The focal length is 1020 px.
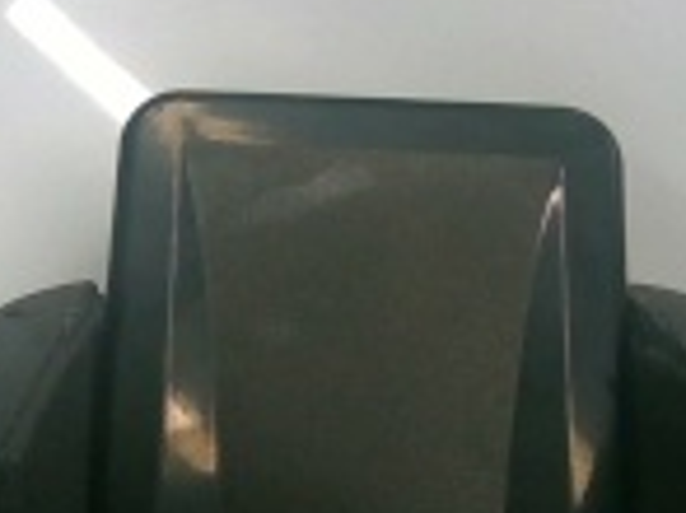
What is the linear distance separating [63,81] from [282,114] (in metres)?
0.059

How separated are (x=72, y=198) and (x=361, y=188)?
58 mm

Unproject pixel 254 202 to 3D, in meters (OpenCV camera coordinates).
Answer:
(-0.008, -0.005, 0.090)

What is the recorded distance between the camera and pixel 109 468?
82 mm

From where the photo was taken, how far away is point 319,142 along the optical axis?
9.2 cm

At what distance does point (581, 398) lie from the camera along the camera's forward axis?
0.086 metres

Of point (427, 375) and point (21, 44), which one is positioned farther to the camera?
point (21, 44)

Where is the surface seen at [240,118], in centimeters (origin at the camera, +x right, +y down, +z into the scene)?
(-0.9, -1.2, 9.3)

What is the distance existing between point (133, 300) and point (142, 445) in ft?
0.042

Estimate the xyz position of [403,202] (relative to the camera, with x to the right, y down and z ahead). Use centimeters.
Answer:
(0.5, -0.4, 9.0)

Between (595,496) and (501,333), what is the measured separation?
0.015m

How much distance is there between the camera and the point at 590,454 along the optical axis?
0.084 meters

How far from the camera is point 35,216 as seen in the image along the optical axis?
0.134 m

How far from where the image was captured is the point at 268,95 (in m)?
0.094

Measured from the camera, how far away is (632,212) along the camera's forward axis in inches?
5.46

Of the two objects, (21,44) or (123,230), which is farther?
(21,44)

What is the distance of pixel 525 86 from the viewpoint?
145mm

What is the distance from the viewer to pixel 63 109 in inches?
5.49

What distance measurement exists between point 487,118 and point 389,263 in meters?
0.017

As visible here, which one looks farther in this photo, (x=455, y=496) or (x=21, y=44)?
(x=21, y=44)

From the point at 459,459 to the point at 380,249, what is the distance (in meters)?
0.019
